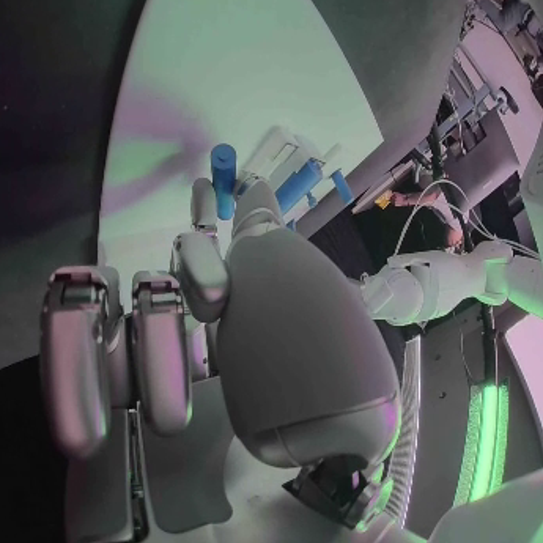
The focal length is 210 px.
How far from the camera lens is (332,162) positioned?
0.25m

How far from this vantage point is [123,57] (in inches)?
1.96

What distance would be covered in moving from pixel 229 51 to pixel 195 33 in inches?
0.73

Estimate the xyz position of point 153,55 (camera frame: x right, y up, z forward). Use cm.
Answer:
(-4.3, 6.6, 5.5)

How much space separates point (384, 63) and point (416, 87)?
0.434 feet

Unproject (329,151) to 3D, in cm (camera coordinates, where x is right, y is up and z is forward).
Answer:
(7.0, 10.9, 22.7)

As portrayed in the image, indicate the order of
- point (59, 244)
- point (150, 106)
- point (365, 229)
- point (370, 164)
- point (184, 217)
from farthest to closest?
point (365, 229)
point (370, 164)
point (184, 217)
point (59, 244)
point (150, 106)

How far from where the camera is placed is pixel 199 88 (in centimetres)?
8.1

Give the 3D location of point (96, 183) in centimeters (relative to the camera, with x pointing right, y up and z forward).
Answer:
(-9.6, 3.8, 8.7)

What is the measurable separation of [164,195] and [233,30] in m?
0.10

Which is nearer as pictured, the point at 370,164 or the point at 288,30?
the point at 288,30

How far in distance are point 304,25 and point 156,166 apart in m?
0.10

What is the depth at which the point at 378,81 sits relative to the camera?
0.16 meters

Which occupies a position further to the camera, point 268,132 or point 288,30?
point 268,132

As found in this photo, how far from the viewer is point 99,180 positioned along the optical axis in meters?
0.09

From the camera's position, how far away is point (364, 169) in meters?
0.41

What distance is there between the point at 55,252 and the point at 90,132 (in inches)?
3.39

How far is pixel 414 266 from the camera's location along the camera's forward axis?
15.00 inches

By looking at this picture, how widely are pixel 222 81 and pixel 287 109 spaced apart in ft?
0.19

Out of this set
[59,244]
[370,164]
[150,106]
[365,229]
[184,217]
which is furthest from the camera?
[365,229]

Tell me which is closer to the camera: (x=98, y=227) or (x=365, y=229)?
(x=98, y=227)

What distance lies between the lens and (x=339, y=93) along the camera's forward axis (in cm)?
14.4

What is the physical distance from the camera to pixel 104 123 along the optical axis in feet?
0.21
